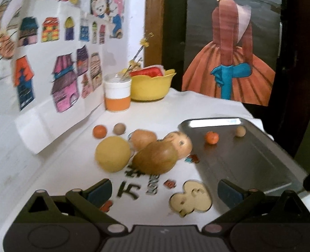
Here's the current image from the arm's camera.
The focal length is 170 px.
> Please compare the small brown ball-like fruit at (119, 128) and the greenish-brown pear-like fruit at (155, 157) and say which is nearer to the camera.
The greenish-brown pear-like fruit
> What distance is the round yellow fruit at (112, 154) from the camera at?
~23.9 centimetres
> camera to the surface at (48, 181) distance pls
~22.1 centimetres
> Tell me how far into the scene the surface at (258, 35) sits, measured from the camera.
~72.7 centimetres
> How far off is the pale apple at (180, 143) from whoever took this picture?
~27.8 centimetres
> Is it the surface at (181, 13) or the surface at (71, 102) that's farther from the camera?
The surface at (181, 13)
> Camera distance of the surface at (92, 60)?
~38.6 centimetres
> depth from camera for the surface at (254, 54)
~78.6 centimetres
